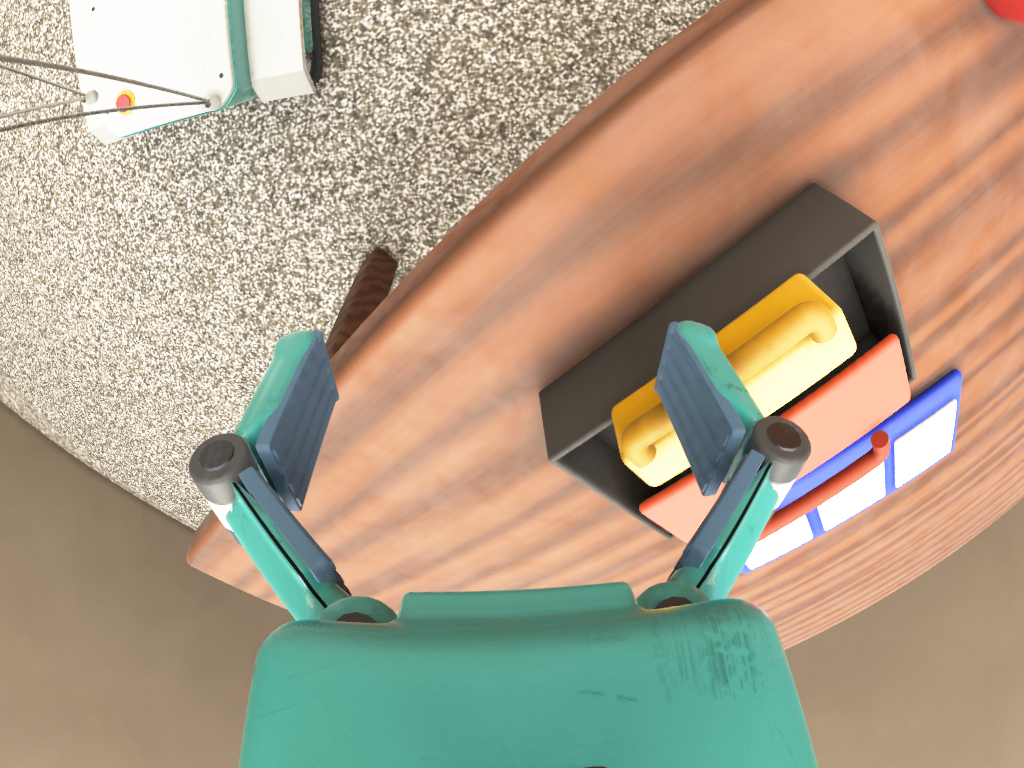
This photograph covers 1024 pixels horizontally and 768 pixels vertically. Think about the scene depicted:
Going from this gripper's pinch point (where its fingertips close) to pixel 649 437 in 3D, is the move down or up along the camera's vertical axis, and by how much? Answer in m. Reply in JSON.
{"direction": "down", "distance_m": 0.025}

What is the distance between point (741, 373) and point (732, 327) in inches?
1.64

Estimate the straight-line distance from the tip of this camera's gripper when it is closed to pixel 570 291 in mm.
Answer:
120

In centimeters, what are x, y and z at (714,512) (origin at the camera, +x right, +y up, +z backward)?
(3.7, -2.4, -8.1)

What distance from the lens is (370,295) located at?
867 mm

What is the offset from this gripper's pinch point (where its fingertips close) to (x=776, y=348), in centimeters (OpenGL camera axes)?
(8.5, 0.3, 0.3)

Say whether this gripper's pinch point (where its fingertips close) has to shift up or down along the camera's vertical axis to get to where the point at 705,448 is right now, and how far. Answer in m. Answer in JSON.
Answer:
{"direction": "down", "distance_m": 0.023}

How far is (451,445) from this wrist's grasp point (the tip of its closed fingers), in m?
0.186

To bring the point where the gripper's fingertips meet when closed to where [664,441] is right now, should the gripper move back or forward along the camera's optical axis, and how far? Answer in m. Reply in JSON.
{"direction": "forward", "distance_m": 0.034}

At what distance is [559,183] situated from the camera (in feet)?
0.678

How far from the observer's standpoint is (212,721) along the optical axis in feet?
4.136

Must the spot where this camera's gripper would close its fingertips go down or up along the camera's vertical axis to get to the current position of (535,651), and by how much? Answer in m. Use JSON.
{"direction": "down", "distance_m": 0.039}

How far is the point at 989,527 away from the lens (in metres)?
0.956

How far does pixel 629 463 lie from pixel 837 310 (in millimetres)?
95

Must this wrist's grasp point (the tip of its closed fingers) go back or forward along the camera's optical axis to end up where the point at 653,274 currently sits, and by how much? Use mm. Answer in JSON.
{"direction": "forward", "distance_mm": 103}

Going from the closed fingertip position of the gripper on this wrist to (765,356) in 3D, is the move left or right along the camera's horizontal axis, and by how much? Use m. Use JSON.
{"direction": "right", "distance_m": 0.082}

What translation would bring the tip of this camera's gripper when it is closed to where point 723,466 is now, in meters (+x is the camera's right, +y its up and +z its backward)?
(0.054, -0.027, 0.031)

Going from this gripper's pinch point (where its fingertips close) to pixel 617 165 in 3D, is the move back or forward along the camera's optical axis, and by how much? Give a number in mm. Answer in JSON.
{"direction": "forward", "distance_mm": 66}

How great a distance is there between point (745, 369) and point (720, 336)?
0.135 feet

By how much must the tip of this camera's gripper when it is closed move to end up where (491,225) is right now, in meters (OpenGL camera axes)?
(-0.006, 0.068, -0.085)
